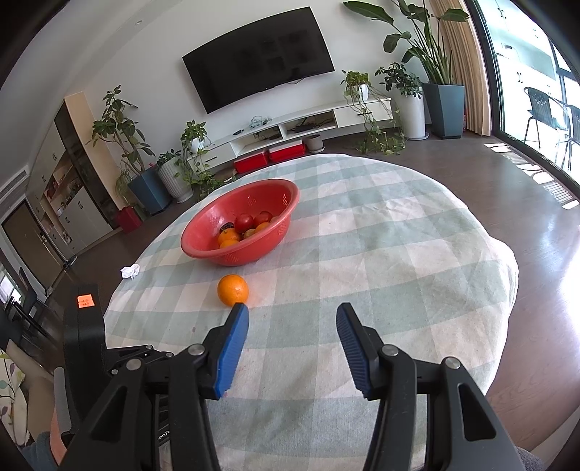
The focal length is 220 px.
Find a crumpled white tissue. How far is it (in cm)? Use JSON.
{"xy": [129, 271], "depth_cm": 39.5}
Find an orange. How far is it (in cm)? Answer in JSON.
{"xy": [232, 290], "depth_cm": 24.4}
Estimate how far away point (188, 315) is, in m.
0.274
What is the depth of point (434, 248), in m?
0.222
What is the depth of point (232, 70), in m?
1.573
